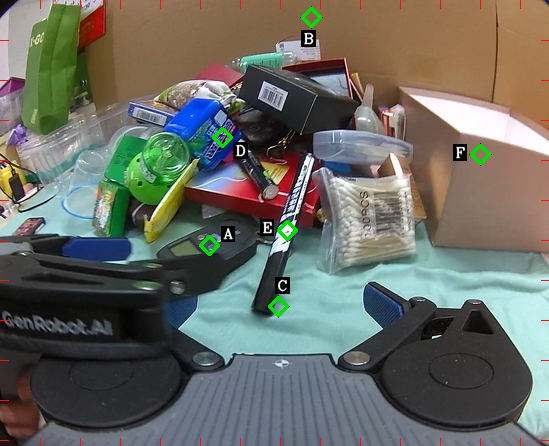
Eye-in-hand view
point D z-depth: 0.249 meters
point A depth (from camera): 0.210 meters
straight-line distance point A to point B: 0.421 meters
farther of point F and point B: point B
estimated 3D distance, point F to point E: 0.175 meters
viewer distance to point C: 0.182 meters
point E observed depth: 0.193 meters
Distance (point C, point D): 0.174 meters
